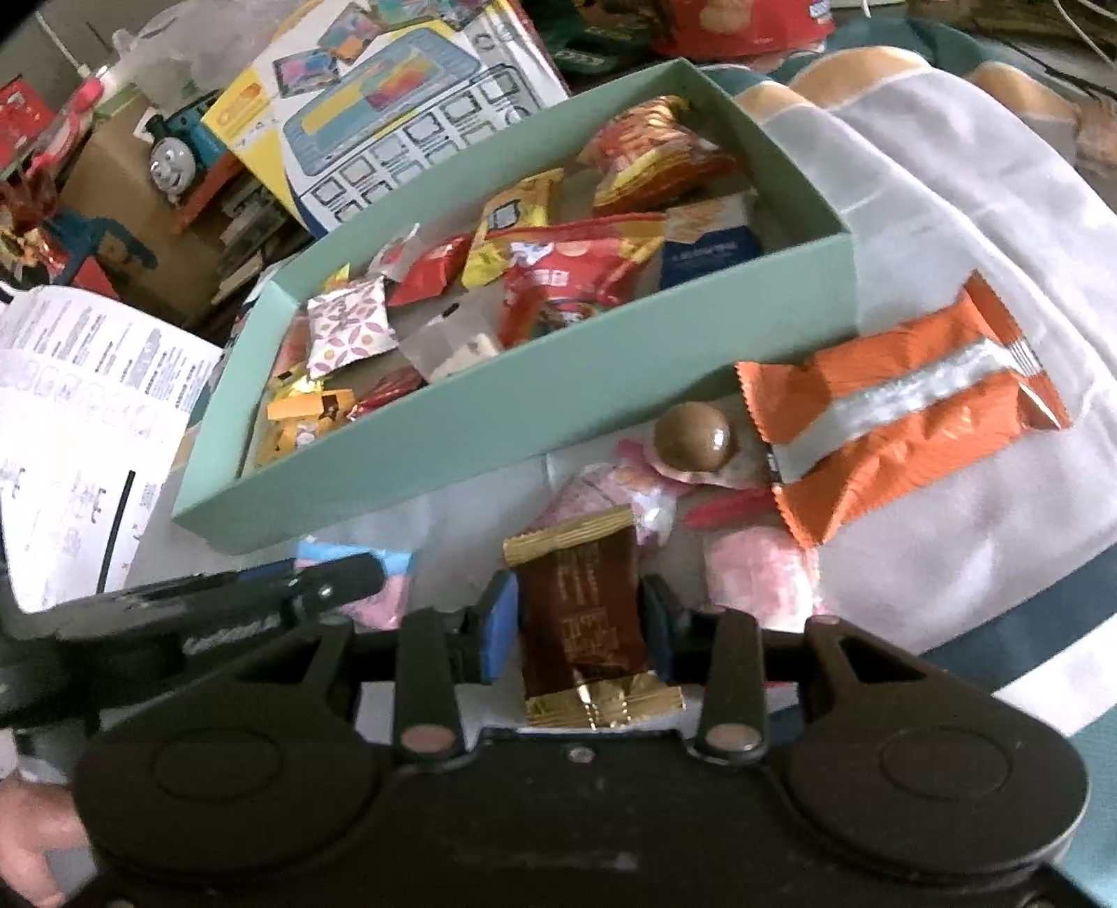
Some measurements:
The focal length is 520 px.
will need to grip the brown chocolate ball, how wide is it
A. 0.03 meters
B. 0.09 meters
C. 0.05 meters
A. 0.03 meters
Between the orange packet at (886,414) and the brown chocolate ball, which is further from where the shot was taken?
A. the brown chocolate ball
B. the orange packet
A. the brown chocolate ball
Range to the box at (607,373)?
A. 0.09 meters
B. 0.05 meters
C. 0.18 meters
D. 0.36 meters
C. 0.18 meters
